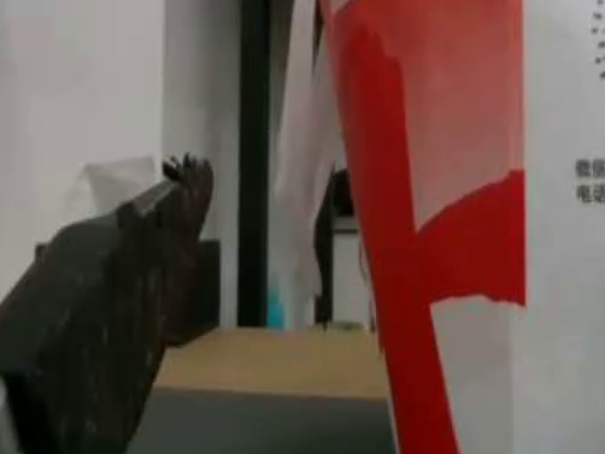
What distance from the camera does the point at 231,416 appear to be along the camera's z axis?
55.5 cm

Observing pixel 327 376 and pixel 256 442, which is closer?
pixel 256 442

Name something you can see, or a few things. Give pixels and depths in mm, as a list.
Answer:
- bag [599,170]: 166 mm

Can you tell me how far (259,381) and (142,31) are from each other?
0.485 meters

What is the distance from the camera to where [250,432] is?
0.517m

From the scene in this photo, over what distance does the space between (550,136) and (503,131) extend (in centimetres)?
1.5

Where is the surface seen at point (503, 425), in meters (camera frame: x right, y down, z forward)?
(0.062, 0.046, 0.176)

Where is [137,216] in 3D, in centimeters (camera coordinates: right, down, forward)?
(-2.6, -0.2, 10.3)

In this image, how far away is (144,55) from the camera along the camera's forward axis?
92.6 cm

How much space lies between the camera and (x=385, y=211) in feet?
0.758

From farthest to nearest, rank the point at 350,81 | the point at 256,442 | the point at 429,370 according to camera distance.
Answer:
the point at 256,442 → the point at 350,81 → the point at 429,370

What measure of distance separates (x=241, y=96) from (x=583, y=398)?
2.940 feet

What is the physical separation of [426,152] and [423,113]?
1.1 centimetres

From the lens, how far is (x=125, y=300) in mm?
96

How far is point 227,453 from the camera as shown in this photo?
18.90 inches

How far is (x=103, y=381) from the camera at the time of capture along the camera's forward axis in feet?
0.295

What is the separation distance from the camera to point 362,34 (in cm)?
24.2
